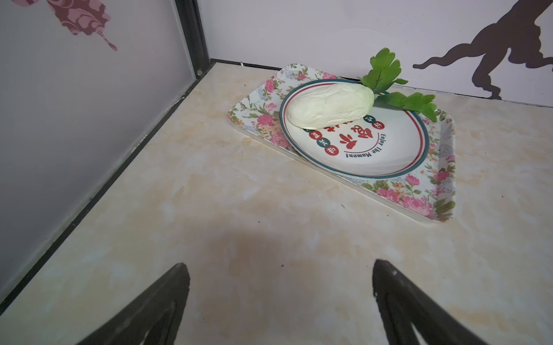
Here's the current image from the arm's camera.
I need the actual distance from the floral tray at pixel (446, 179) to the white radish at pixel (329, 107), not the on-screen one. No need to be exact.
0.16 metres
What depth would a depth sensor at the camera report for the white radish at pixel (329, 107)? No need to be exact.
0.24 metres
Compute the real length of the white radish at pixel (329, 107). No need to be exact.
0.12 metres
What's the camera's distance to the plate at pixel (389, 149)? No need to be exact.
0.25 metres
